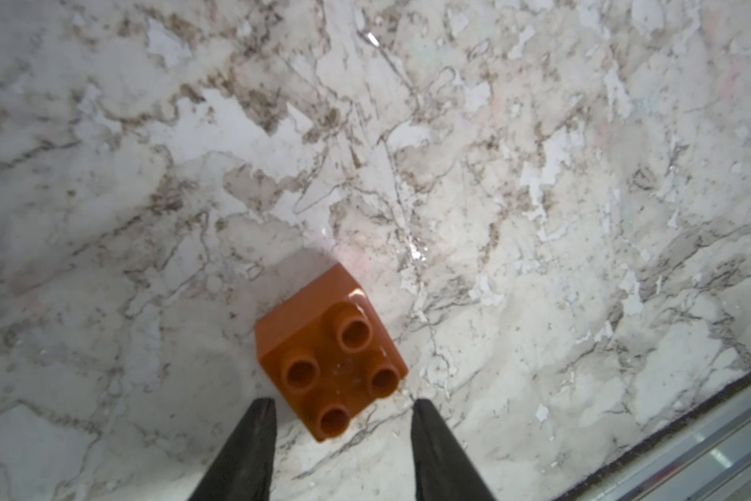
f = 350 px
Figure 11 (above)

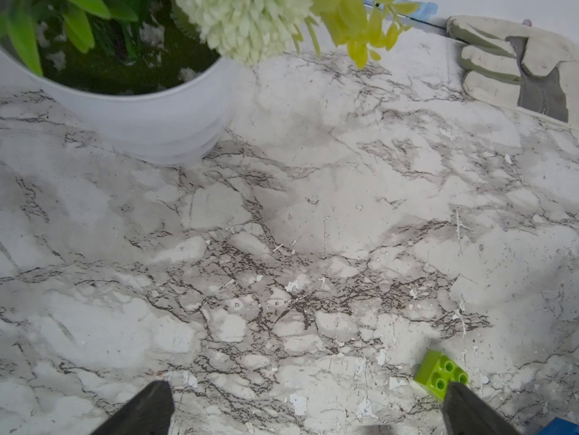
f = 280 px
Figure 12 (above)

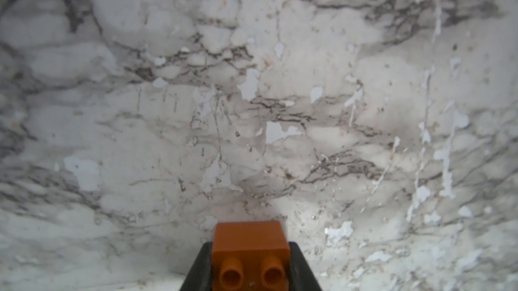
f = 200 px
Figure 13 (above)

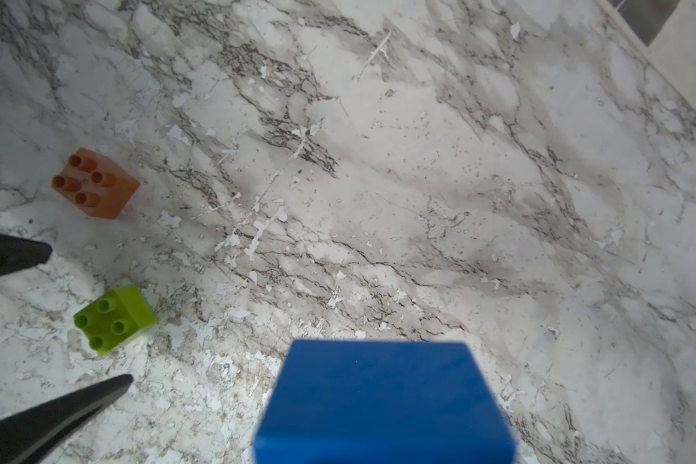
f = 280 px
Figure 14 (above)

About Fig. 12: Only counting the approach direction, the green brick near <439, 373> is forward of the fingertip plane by 10.3 cm.
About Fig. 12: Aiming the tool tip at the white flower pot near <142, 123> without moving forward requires 8.7 cm left and 7.0 cm up.
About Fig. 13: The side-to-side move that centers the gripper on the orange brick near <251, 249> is 0.2 cm right.
